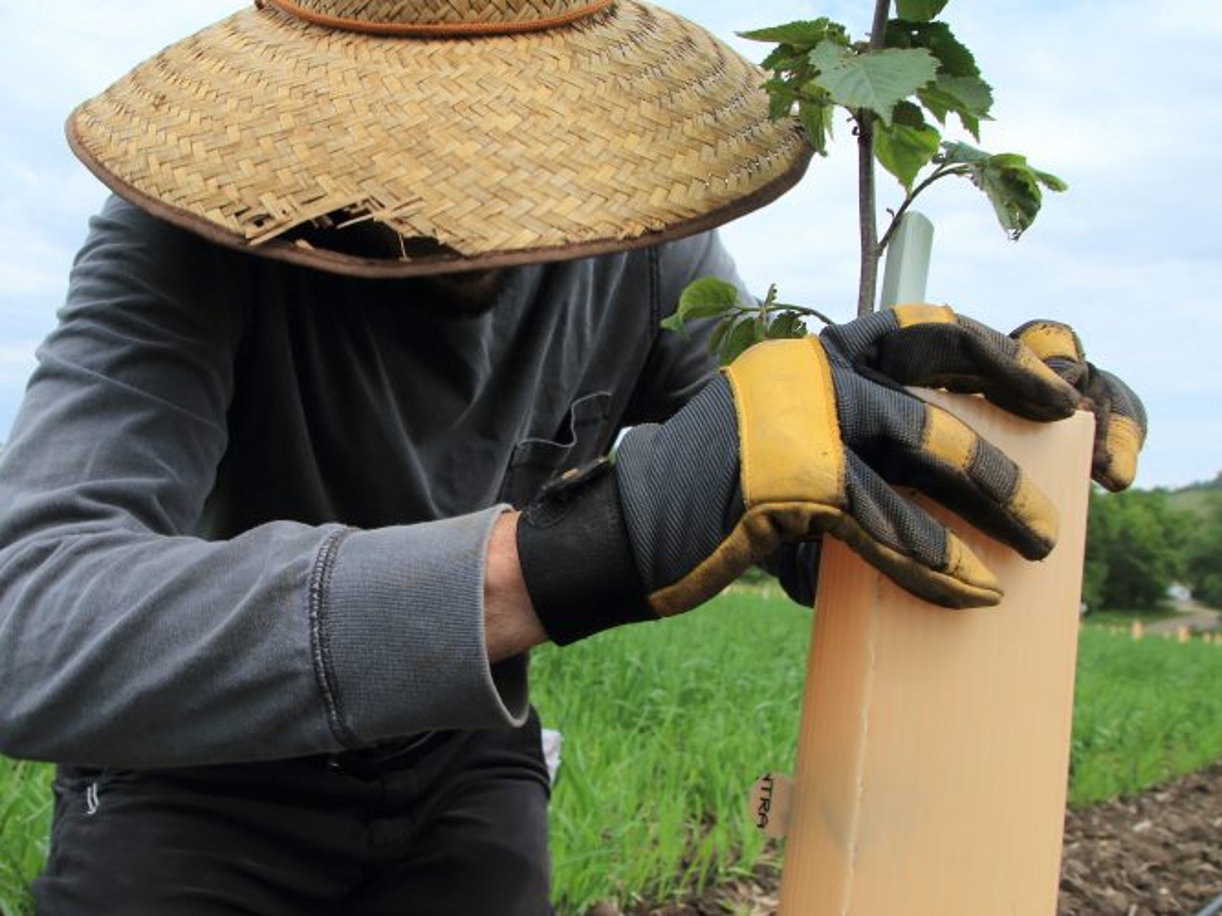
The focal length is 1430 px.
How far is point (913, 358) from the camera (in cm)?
64.2
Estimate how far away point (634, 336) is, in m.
1.059
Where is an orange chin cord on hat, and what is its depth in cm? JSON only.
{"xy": [436, 26], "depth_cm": 76.7}
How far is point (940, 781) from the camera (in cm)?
66.2
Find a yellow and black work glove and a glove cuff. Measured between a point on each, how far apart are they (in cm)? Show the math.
Yellow and black work glove: pixel (801, 475), depth ≈ 58.5 cm
Glove cuff: pixel (581, 556), depth ≈ 61.9 cm
Offset across the image ≈ 9.4 cm
Depth offset = 61.9 − 58.5 = 3.4 cm
Distance = √(offset across the image² + depth offset²) = √(9.4² + 3.4²) = 10.0 cm
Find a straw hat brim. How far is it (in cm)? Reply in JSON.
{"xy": [440, 140], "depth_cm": 71.1}
